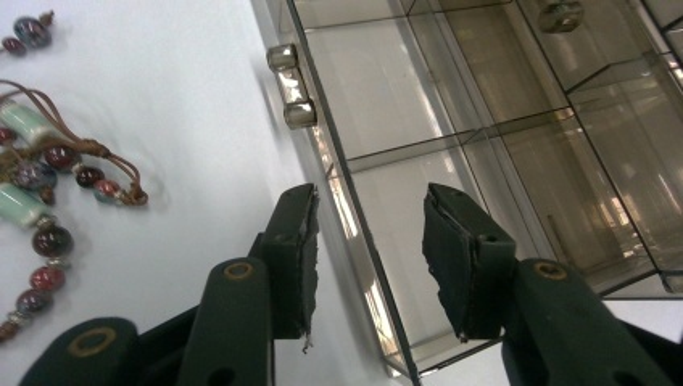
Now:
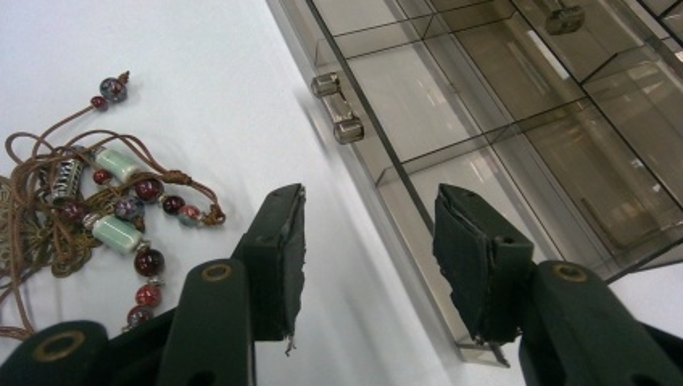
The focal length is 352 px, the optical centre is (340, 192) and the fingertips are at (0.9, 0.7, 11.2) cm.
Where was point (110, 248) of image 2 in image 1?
[7, 220]
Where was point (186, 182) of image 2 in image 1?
[102, 154]
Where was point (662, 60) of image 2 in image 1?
[657, 76]
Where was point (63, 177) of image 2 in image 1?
out of view
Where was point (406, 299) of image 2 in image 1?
[339, 306]
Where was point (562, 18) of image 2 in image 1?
[558, 14]
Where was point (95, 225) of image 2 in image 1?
out of view
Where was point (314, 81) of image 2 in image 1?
[270, 51]
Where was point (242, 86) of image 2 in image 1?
[192, 45]
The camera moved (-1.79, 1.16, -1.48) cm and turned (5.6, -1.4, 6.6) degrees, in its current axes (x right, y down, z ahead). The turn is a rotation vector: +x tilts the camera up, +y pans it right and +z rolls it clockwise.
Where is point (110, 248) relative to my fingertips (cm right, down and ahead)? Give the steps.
In image 1: (7, 220)
Lens distortion: small
Corrected for the turn = (7, 220) rotated by (-5.6, 1.4, -6.6) degrees = (25, 292)
Parallax in x = 25 - 110 = -85 px
Pixels from centre = 25 - 340 = -315 px
Depth = (focal length * move right - pixels from centre * move ahead) / parallax = (352 * (-1.79) - (-315) * (-1.48)) / (-85) = (-630.08 - 466.2) / (-85) = -1096.28 / (-85) = 12.9 cm
Right of the camera = (x - centre x) * depth / focal length = (110 - 340) * 12.9 / 352 = -8.4 cm
Down from the camera = (y - centre y) * depth / focal length = (248 - 192) * 12.9 / 352 = 2.1 cm
Offset = (right, down, depth) - fingertips = (-8.4, 2.1, 12.9) - (0.9, 0.7, 11.2) = (-9.3, 1.4, 1.7) cm
Between the fingers? no
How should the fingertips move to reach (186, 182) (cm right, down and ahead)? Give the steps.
In image 1: (102, 154)
Lens distortion: small
Corrected for the turn = (102, 154) rotated by (-5.6, 1.4, -6.6) degrees = (114, 215)
Parallax in x = 114 - 186 = -72 px
Pixels from centre = 114 - 340 = -226 px
Depth = (focal length * move right - pixels from centre * move ahead) / parallax = (352 * (-1.79) - (-226) * (-1.48)) / (-72) = (-630.08 - 334.48) / (-72) = -964.56 / (-72) = 13.4 cm
Right of the camera = (x - centre x) * depth / focal length = (186 - 340) * 13.4 / 352 = -5.9 cm
Down from the camera = (y - centre y) * depth / focal length = (182 - 192) * 13.4 / 352 = -0.4 cm
Offset = (right, down, depth) - fingertips = (-5.9, -0.4, 13.4) - (0.9, 0.7, 11.2) = (-6.8, -1.1, 2.2) cm
Between the fingers? no
